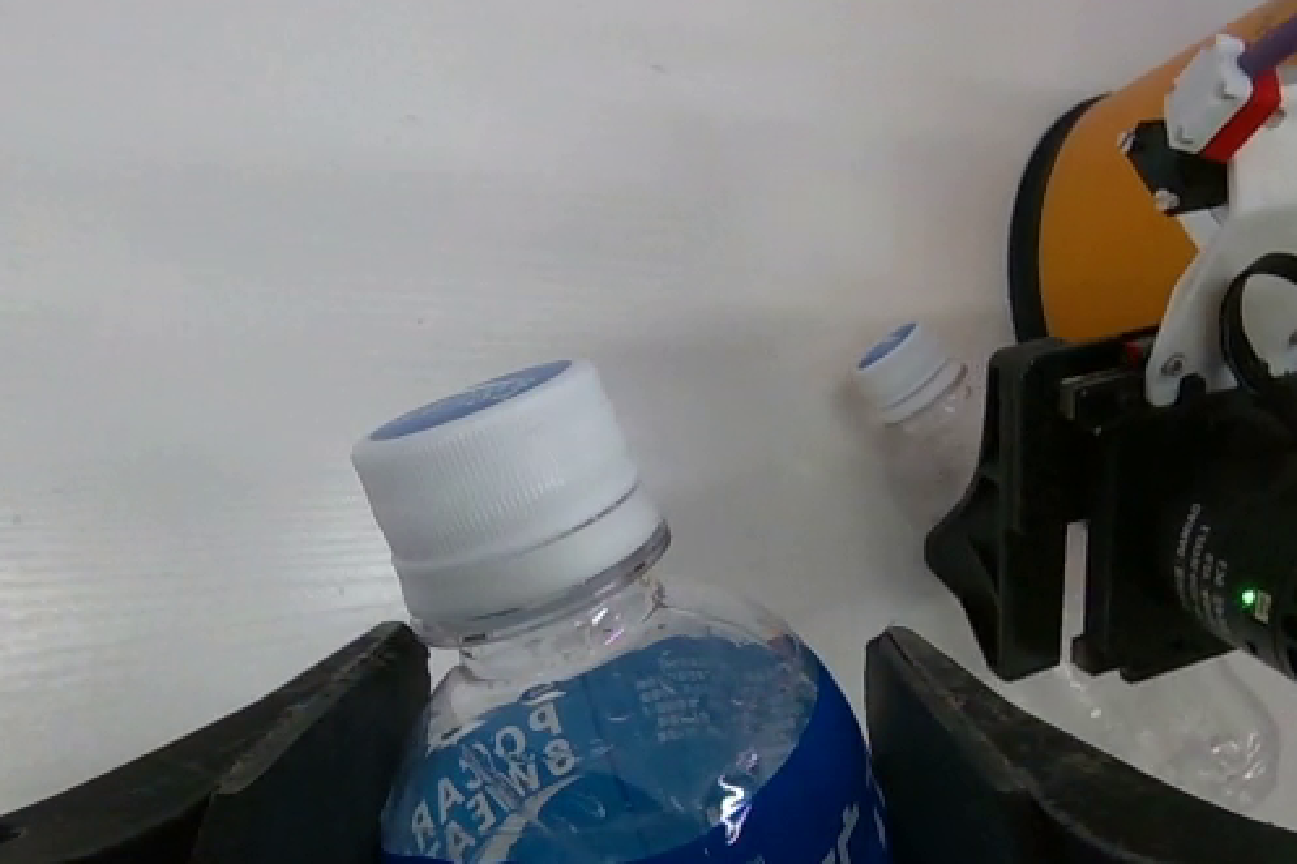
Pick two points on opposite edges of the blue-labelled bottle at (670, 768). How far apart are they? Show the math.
True span ≈ 5.5 cm
Opposite edges: (383, 822), (860, 734)
Span in the image = √((860 - 383)² + (822 - 734)²) = 485 px
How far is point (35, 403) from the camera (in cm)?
24.4
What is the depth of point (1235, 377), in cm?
24.5
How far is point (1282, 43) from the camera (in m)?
0.239
